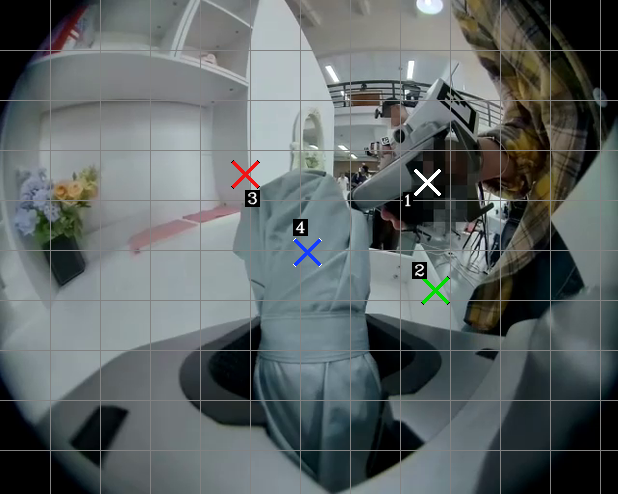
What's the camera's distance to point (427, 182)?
Around 10.7 centimeters.
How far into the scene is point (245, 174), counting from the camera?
Around 49.4 centimeters.
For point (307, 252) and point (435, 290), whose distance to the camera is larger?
Point (435, 290).
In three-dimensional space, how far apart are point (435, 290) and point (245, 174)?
Around 65.1 centimeters.
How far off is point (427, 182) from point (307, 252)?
Around 12.9 centimeters.
